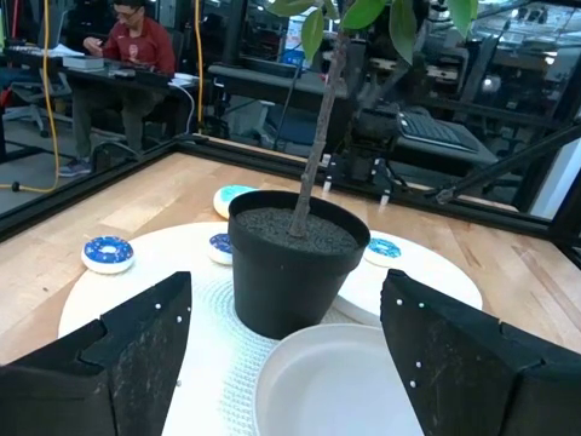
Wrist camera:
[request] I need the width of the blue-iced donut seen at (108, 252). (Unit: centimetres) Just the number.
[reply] 4.8
